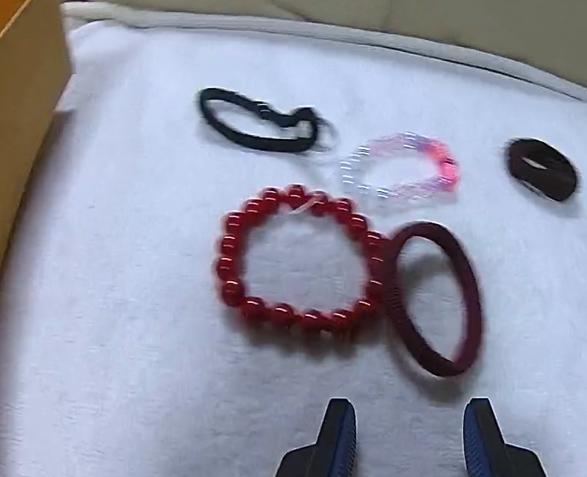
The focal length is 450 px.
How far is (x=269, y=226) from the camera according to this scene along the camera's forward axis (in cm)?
16.7

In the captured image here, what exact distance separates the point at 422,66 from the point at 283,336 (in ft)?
0.72

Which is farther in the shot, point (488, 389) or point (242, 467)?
point (488, 389)

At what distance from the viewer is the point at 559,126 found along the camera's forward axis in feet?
0.87

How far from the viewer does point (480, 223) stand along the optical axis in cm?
18.5

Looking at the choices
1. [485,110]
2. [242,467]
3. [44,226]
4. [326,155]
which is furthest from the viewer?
[485,110]

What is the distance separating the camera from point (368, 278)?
15.4 cm

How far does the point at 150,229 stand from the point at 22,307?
0.06 m

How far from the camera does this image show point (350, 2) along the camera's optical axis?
28.5 cm

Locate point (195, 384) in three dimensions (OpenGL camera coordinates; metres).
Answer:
(-0.031, -0.042, -0.128)

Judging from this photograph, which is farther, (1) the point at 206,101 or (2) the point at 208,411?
(1) the point at 206,101

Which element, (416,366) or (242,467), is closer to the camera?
(242,467)

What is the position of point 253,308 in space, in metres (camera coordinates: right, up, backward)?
(-0.013, -0.021, -0.141)

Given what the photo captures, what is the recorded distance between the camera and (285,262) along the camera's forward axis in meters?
0.16

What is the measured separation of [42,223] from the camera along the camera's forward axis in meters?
0.16

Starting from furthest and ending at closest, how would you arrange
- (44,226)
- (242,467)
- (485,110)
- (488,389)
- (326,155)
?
(485,110) → (326,155) → (44,226) → (488,389) → (242,467)

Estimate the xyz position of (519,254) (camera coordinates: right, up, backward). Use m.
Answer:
(0.096, -0.006, -0.176)

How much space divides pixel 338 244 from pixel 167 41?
0.19m

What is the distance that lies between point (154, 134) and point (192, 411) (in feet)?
0.42

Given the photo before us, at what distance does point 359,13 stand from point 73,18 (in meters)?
0.21

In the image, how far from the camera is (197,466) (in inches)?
4.48

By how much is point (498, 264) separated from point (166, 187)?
13.8 centimetres

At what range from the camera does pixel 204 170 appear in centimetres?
18.5
